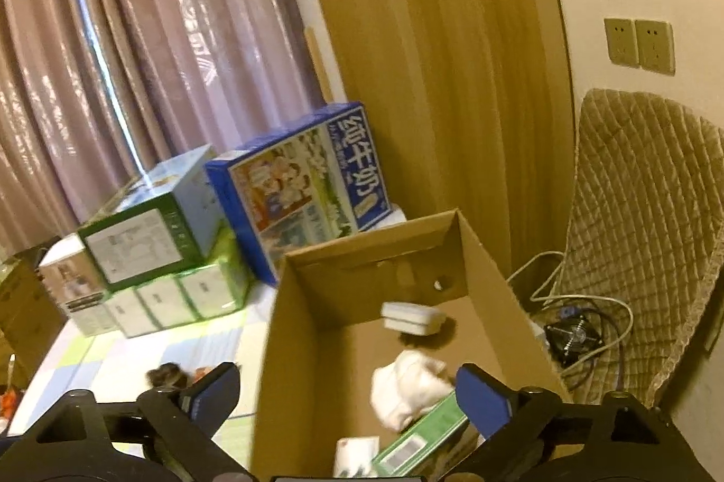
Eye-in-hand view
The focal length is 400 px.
The white charger located at (412, 318) is approximately 0.04 meters in width.
By my estimate, the white charger located at (412, 318) is 0.43 meters from the camera.
The maximum extent of the white charger located at (412, 318) is roughly 0.08 meters.
Comparing how far the open cardboard box located at (291, 331) and the white cloth located at (407, 389) are from the camera, the nearer is the white cloth.
Of the green carton located at (418, 442) and the small fan located at (574, 337), the shallower in depth is the green carton.
